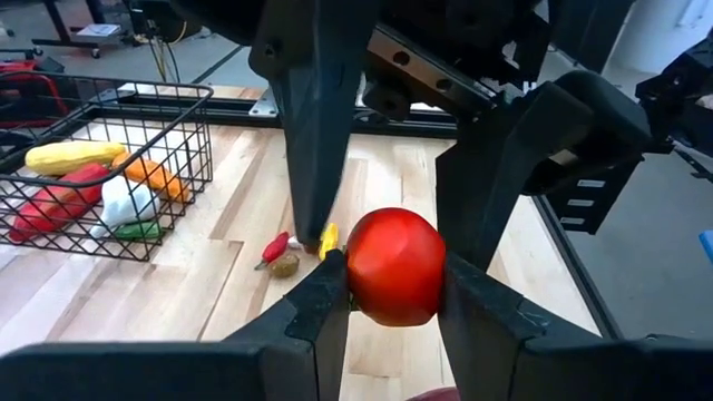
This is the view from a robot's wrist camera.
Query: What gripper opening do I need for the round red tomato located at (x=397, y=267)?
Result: I'd put it at 1.0 inches.
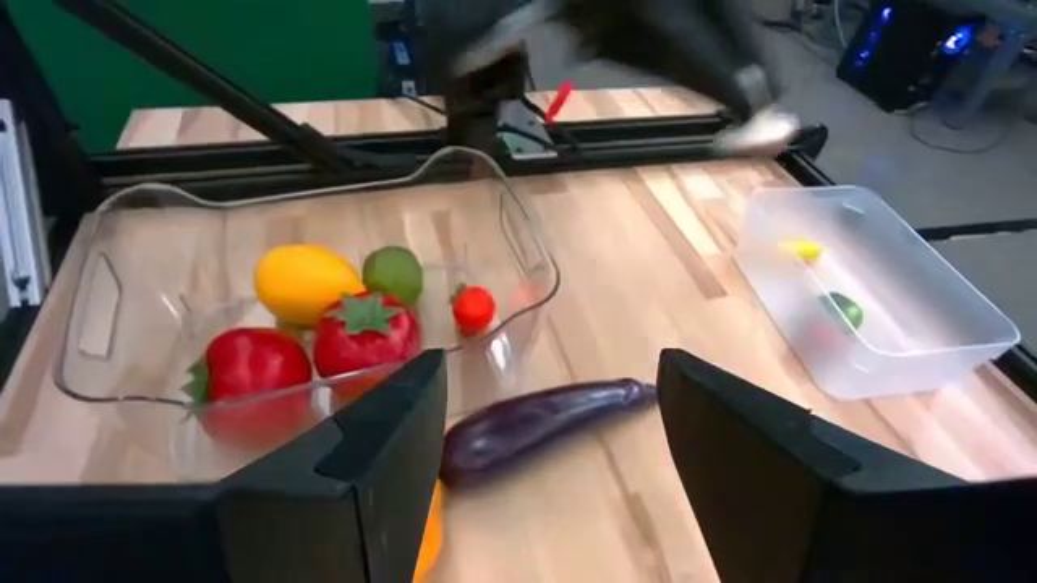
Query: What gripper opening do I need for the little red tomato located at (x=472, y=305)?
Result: I'd put it at 1.3 inches.
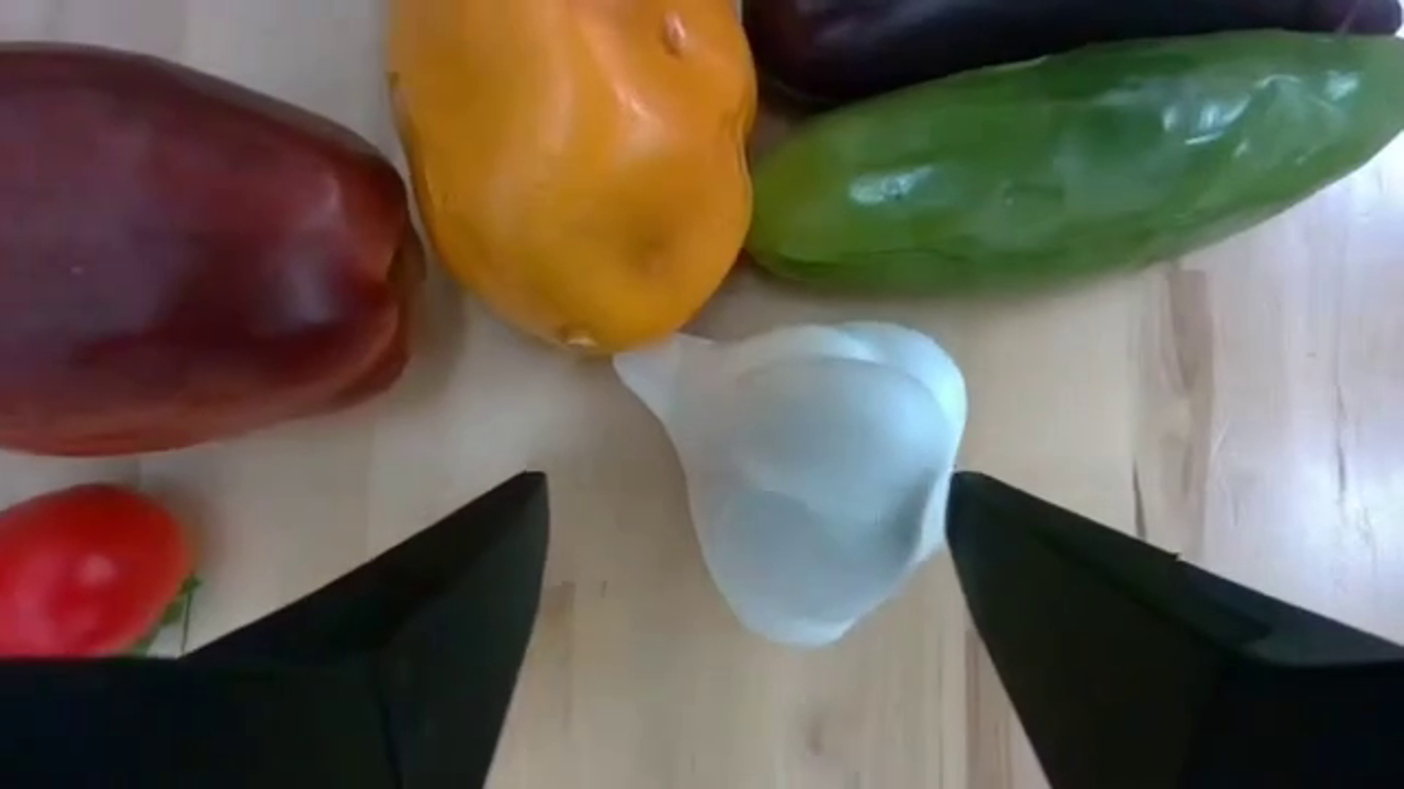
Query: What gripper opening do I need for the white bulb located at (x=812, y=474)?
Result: I'd put it at 2.0 inches.
